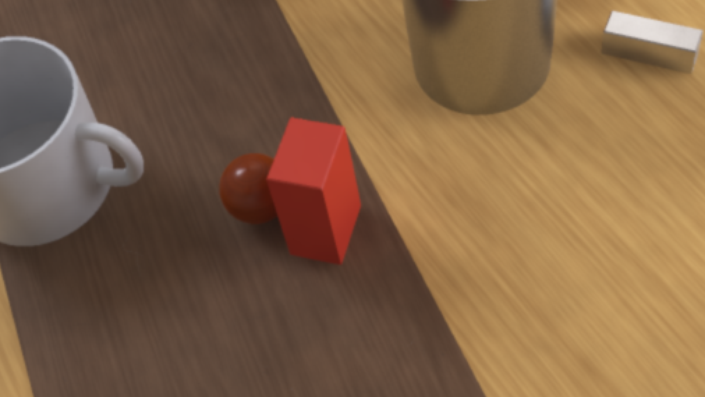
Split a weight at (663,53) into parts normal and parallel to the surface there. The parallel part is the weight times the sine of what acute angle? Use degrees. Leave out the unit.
89
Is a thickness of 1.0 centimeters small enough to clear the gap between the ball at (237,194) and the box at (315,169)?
nope
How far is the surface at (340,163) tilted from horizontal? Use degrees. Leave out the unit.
90
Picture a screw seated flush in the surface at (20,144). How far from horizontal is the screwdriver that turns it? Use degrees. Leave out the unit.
90
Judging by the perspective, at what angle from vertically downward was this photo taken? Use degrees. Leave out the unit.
33
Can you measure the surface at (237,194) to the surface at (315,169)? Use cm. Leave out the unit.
6.8
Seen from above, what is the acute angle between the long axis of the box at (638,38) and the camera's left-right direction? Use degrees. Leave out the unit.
23
